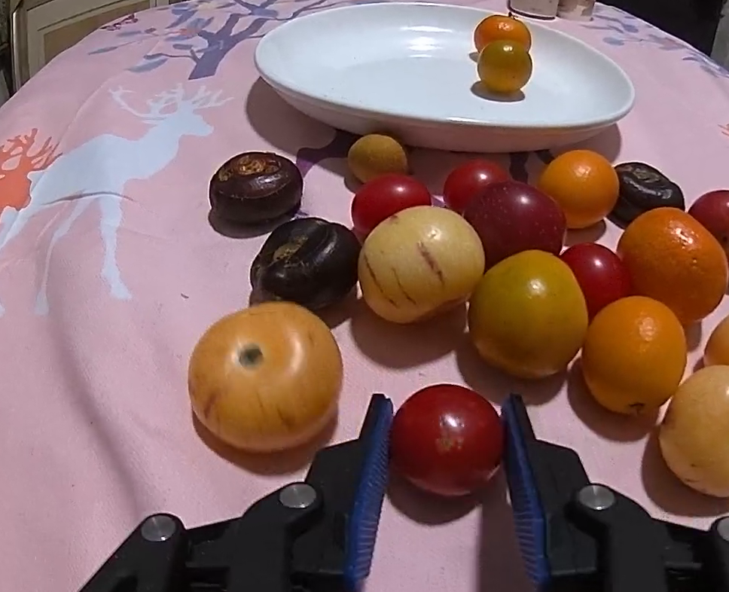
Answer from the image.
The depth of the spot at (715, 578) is 0.047 metres.
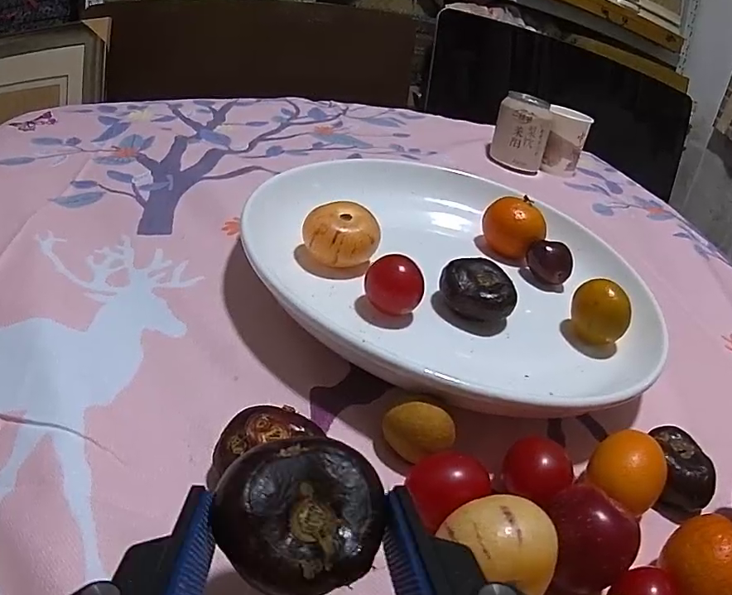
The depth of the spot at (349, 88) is 1.347 metres.
